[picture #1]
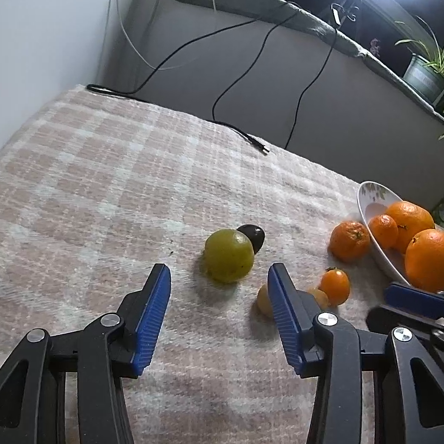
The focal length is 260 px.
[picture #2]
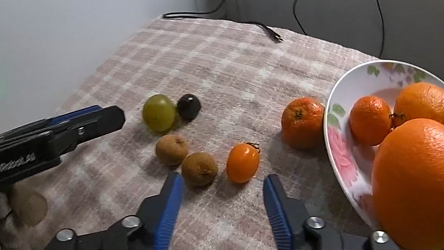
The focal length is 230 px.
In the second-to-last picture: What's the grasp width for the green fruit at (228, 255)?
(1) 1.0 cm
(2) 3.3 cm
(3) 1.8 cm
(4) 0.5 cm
2
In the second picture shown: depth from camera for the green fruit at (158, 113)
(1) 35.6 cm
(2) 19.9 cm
2
